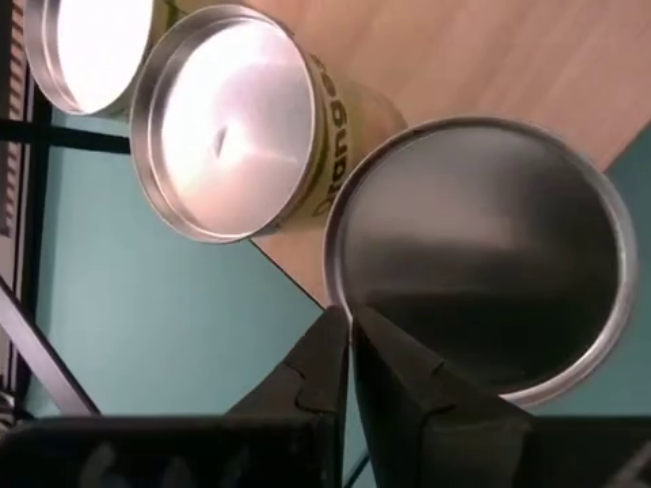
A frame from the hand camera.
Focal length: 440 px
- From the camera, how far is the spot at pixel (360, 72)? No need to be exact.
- The spot at pixel (360, 72) appears at a camera distance of 8 inches.
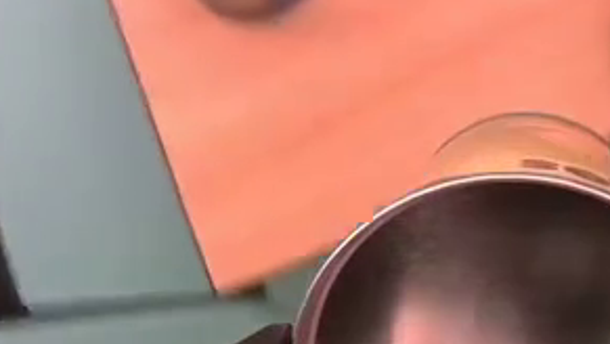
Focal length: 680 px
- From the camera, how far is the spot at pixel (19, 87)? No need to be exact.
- The spot at pixel (19, 87) appears at a camera distance of 16 inches.
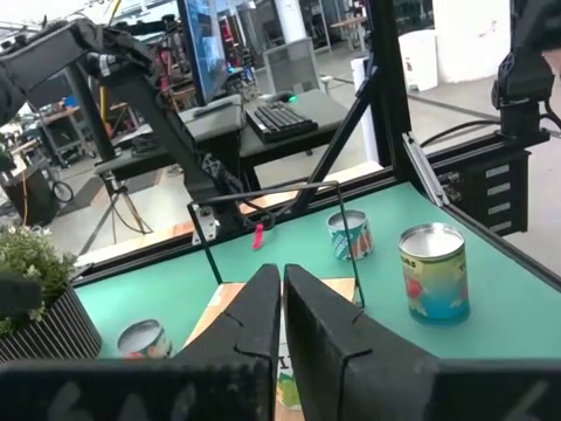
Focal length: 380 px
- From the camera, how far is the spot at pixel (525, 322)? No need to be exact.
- The spot at pixel (525, 322) appears at a camera distance of 17 inches.
